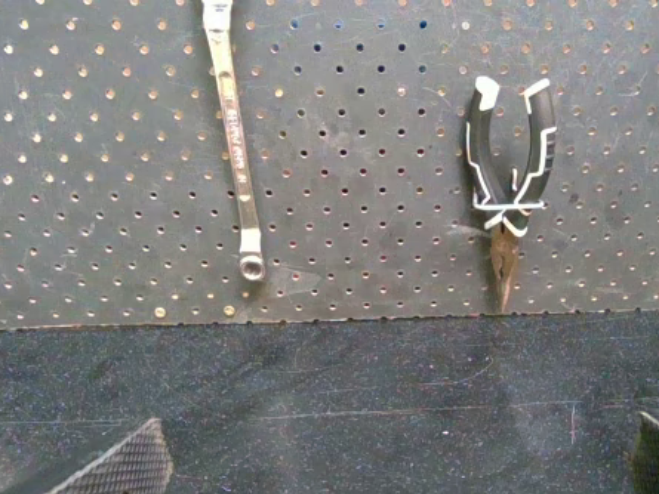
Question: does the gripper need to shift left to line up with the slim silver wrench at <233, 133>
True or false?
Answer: True.

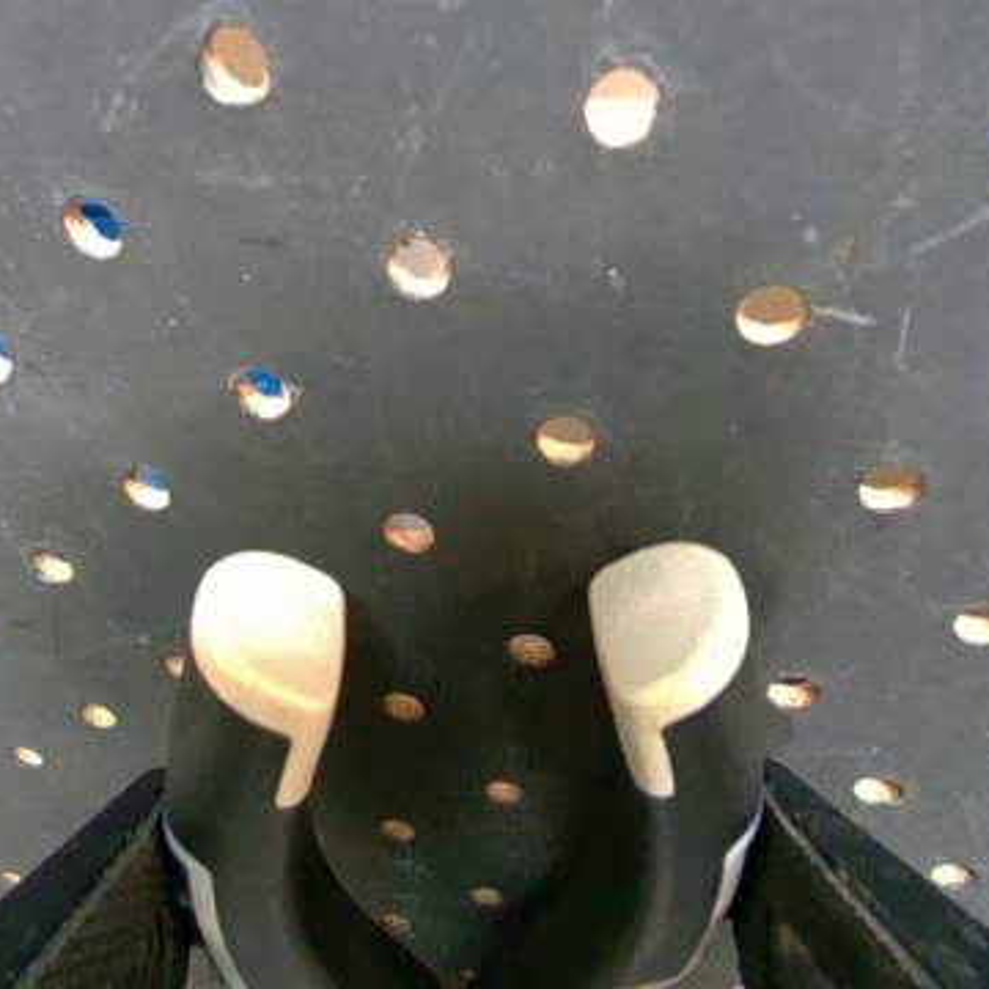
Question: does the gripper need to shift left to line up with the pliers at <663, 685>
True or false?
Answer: False.

